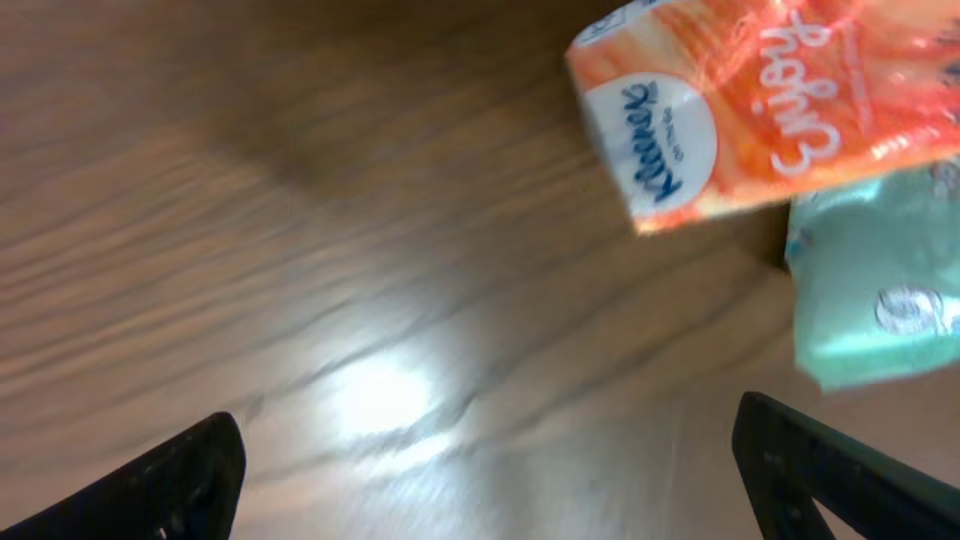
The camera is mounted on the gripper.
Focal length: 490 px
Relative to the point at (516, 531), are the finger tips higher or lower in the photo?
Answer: higher
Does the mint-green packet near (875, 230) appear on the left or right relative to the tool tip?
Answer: right
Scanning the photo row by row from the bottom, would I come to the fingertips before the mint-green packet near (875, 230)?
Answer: yes
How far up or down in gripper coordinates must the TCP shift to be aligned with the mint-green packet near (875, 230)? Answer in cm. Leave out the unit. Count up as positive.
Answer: 3
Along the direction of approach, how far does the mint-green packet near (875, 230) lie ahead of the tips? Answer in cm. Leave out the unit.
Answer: 5
